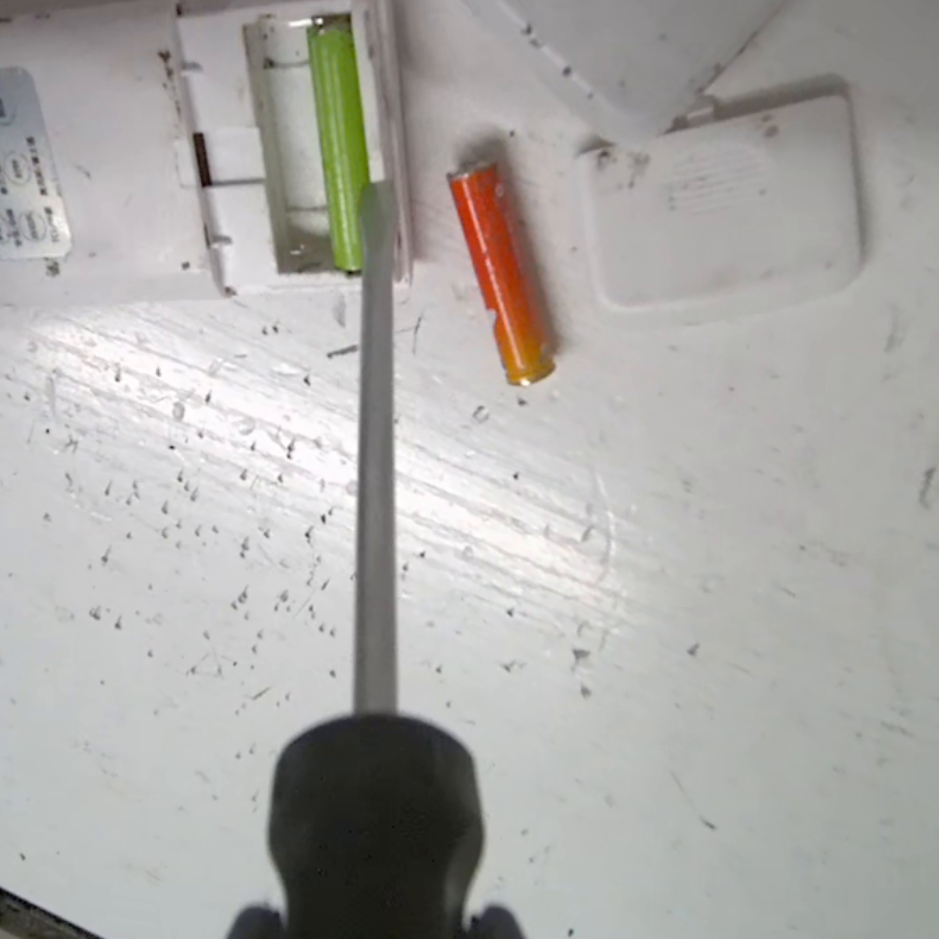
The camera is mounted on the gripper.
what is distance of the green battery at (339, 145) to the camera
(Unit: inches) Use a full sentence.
The estimated depth of the green battery at (339, 145) from the camera is 7.0 in.
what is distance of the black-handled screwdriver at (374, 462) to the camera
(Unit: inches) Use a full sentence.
The estimated depth of the black-handled screwdriver at (374, 462) from the camera is 5.2 in.
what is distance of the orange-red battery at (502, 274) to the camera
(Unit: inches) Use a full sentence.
The estimated depth of the orange-red battery at (502, 274) from the camera is 7.2 in.
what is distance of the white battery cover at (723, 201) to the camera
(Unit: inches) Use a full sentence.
The estimated depth of the white battery cover at (723, 201) from the camera is 6.8 in.
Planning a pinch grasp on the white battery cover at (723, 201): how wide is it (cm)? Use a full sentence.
Measured across, the white battery cover at (723, 201) comes to 3.4 cm.
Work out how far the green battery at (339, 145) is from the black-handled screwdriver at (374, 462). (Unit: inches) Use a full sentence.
The distance separating the green battery at (339, 145) and the black-handled screwdriver at (374, 462) is roughly 2.8 in.
